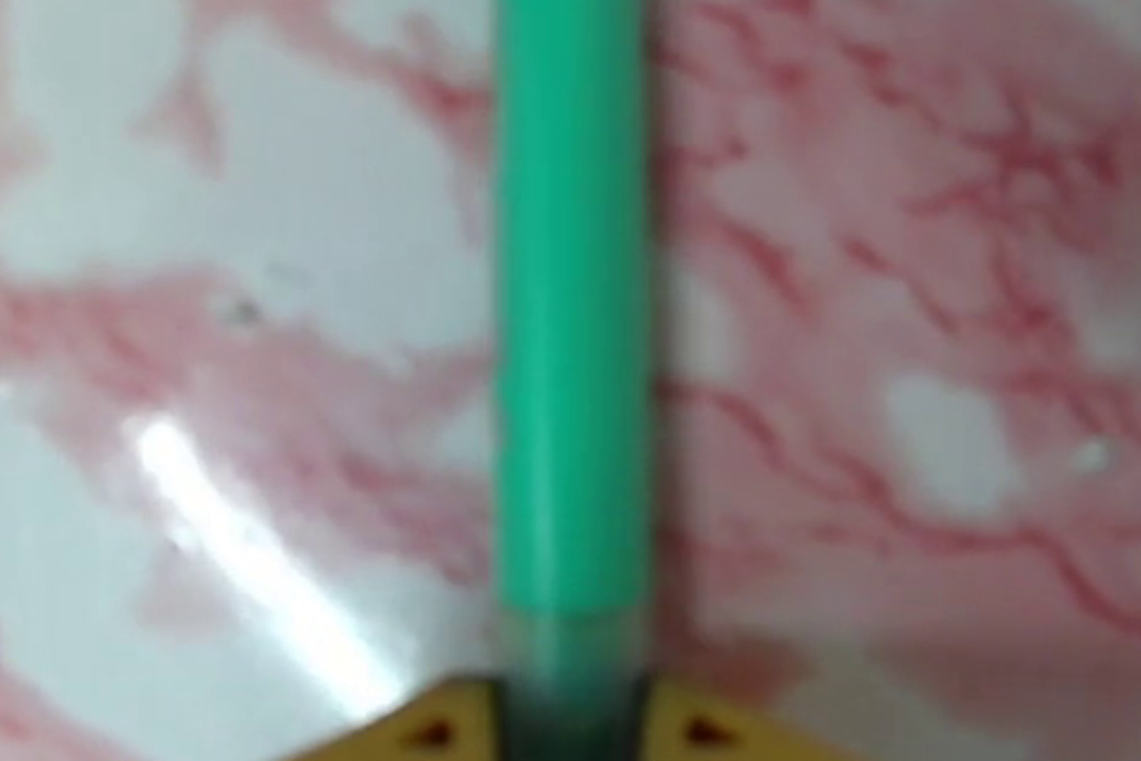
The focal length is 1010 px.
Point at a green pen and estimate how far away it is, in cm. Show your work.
Pixel: (572, 116)
Opposite edges: (498, 250), (647, 250)
Size in pixels = 647 - 498 = 149 px
True size ~ 1.4 cm
Depth = focal length * true size / size in pixels = 1010 * 1.4 / 149 = 9.5 cm
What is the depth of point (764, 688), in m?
0.095
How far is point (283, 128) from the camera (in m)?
0.109
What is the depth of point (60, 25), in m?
0.115
